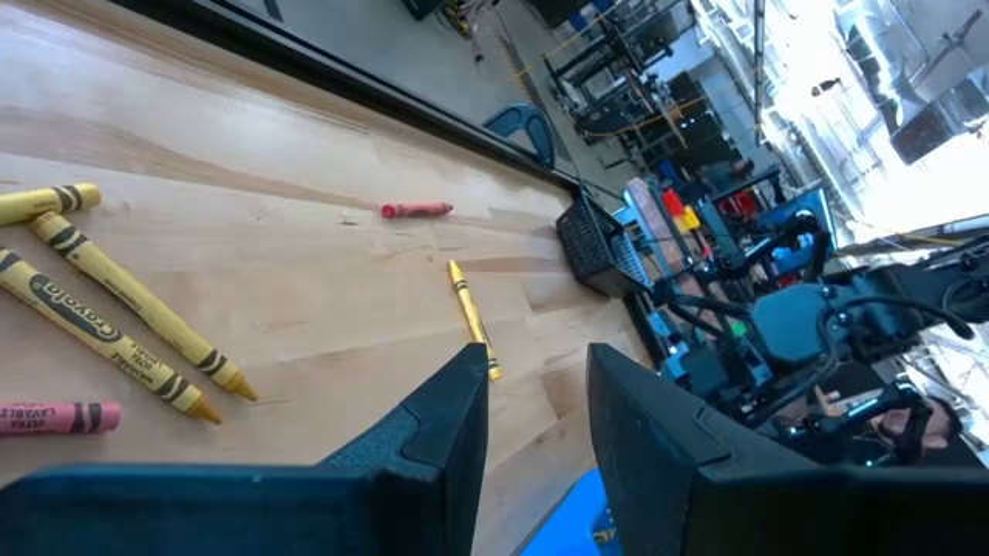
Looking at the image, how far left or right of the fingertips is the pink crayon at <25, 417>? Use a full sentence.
I need to move sideways to line up with the pink crayon at <25, 417>, and the move is 140 mm to the left.

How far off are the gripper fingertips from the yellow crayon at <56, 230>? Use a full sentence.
Measured at the fingertips, my distance to the yellow crayon at <56, 230> is 170 mm.

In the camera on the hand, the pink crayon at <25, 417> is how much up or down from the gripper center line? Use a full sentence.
In the tool frame, the pink crayon at <25, 417>'s up/down displacement from the approach line is 26 mm down.

